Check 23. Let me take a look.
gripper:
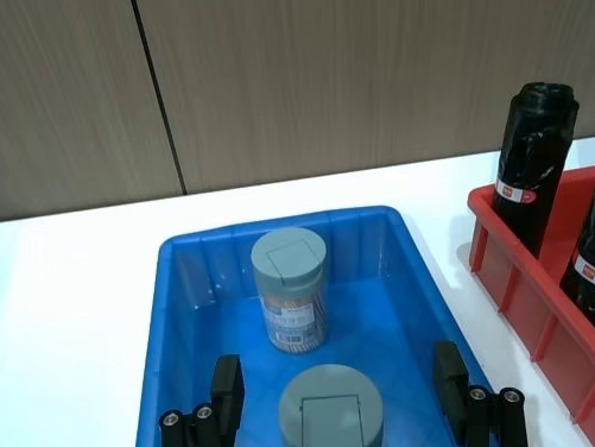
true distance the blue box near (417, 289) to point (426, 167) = 269 mm.
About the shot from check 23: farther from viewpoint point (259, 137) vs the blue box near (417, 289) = Point (259, 137).
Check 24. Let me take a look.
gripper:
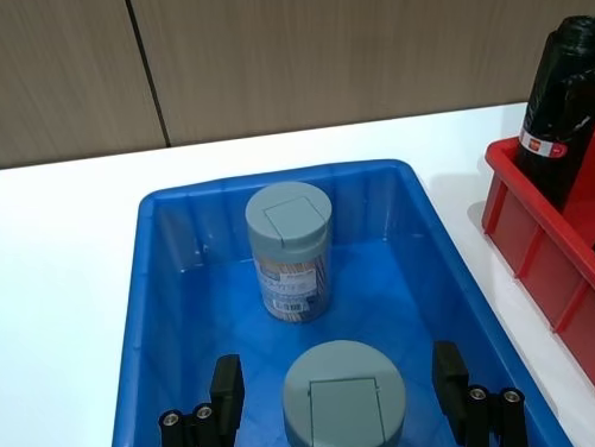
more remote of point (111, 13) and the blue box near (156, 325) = Point (111, 13).
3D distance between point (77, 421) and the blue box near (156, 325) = 82 mm.
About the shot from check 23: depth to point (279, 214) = 485 mm.
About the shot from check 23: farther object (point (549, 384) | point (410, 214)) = Point (410, 214).
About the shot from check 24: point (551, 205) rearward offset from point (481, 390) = 131 mm.
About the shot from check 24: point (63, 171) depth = 446 mm.
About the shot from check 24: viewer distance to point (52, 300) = 338 mm.
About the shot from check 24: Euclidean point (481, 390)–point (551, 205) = 177 mm.
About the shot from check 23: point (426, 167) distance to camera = 538 mm.
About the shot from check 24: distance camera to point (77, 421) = 274 mm.
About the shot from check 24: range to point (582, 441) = 250 mm.
